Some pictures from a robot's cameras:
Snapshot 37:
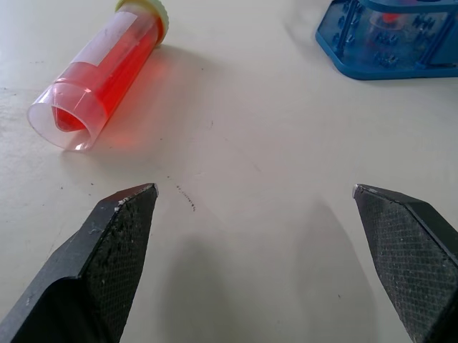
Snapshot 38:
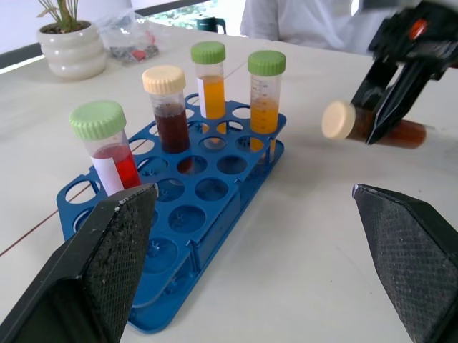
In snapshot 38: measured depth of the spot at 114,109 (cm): 19
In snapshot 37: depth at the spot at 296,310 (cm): 9
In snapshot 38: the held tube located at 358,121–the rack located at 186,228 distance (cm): 17
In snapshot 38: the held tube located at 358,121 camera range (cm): 25
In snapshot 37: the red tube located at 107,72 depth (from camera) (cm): 14
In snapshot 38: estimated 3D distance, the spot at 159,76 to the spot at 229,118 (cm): 11
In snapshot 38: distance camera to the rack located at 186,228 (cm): 21
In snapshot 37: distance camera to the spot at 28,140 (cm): 14
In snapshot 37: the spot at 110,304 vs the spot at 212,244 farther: spot at 212,244
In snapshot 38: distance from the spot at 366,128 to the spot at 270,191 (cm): 11
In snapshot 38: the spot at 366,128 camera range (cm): 25
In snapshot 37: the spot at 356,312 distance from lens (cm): 9
